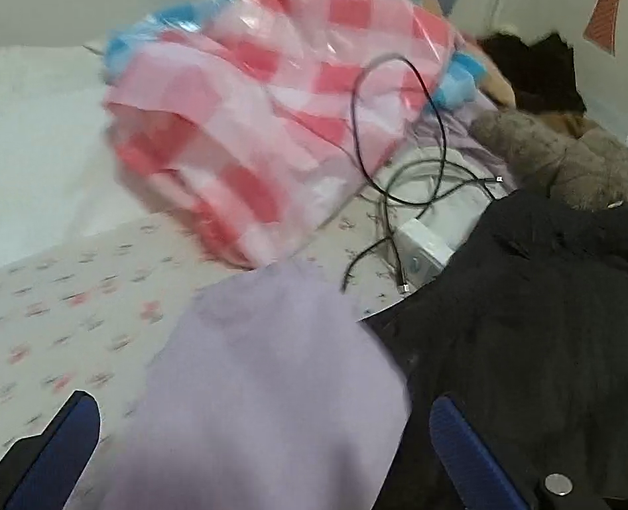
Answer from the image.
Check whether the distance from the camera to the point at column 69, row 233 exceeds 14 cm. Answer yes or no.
Yes

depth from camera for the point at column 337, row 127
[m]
That's 0.361 m.

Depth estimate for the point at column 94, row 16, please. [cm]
It's roughly 51.4 cm from the lens.

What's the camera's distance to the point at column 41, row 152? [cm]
Looks like 33.9 cm.

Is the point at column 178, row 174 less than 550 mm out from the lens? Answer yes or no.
Yes

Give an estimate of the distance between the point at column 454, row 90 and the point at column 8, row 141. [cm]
Around 50.3 cm, point to point.

